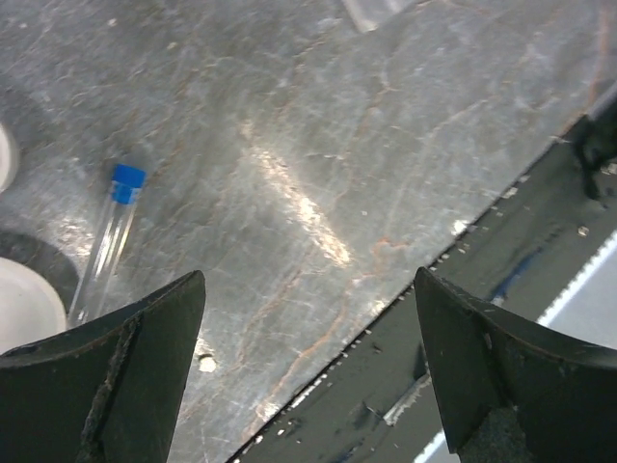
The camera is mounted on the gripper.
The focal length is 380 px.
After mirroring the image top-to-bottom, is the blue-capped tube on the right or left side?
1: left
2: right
1: left
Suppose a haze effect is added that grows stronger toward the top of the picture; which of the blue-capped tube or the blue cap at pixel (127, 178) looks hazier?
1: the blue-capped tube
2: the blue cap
2: the blue cap
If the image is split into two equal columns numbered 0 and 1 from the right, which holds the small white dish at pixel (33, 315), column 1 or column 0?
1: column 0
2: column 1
2: column 1
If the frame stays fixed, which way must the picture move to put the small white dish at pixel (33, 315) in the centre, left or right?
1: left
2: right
2: right
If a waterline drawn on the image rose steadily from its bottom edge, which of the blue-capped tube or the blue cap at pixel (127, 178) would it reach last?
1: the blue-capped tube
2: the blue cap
2: the blue cap
